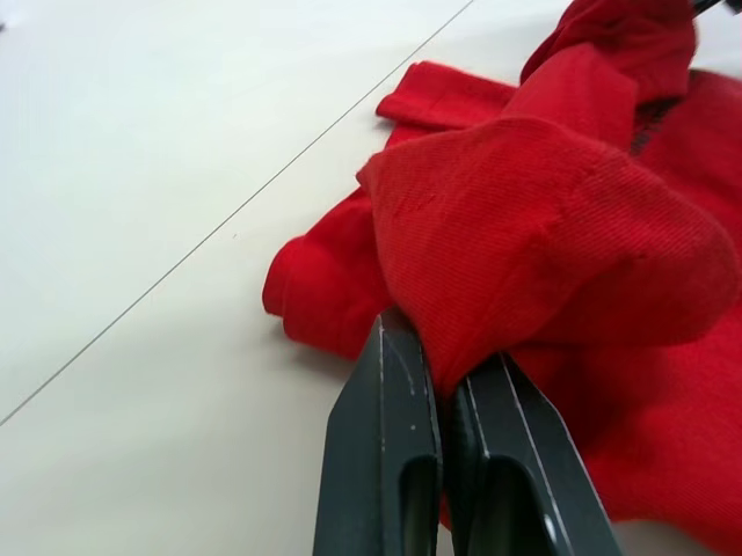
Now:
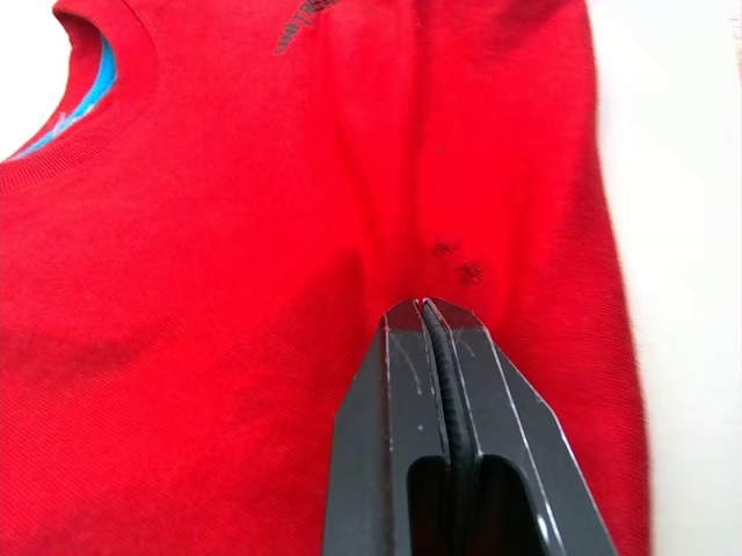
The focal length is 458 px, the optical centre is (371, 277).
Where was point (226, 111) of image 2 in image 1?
out of view
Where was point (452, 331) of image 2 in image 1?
moved
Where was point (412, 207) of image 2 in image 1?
out of view
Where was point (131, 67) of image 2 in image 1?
out of view
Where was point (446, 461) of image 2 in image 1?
on the gripper
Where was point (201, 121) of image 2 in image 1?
out of view
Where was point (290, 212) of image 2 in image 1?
out of view
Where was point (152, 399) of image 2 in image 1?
out of view
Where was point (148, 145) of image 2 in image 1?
out of view
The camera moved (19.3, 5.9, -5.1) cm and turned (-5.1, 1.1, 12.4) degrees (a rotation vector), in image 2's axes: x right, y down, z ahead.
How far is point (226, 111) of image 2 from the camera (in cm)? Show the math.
Match in image 1: out of view, so can't triangulate
Depth ~ 13.6 cm
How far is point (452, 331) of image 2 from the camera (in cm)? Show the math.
Match in image 1: it moved, so can't triangulate
Depth ~ 7.3 cm
